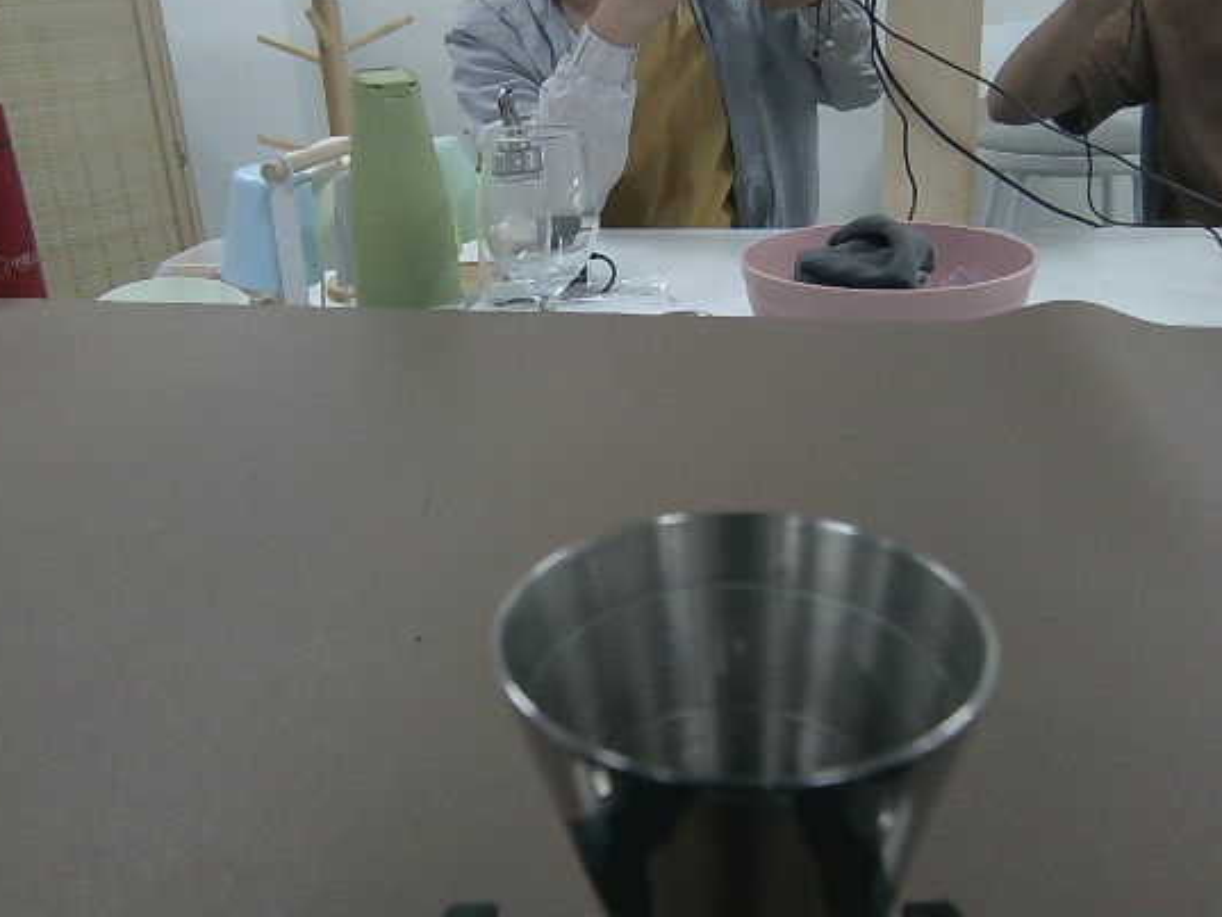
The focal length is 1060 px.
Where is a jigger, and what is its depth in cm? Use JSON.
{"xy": [745, 695], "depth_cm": 12.5}
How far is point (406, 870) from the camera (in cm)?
22.5
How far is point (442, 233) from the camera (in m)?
0.689
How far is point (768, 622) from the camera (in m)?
0.124
